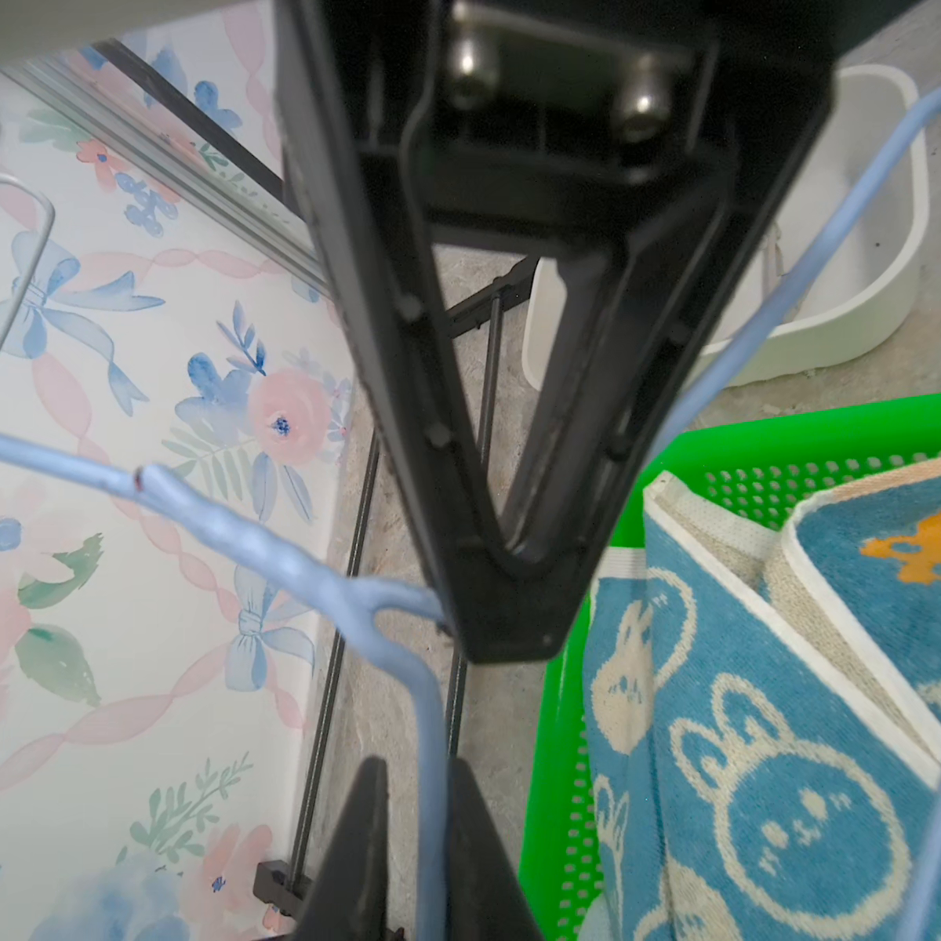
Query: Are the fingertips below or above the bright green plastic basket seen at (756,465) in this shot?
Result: below
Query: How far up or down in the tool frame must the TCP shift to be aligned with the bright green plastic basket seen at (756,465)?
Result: down 0.020 m
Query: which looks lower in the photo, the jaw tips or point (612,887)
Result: point (612,887)
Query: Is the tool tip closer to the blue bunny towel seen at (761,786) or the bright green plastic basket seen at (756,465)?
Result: blue bunny towel
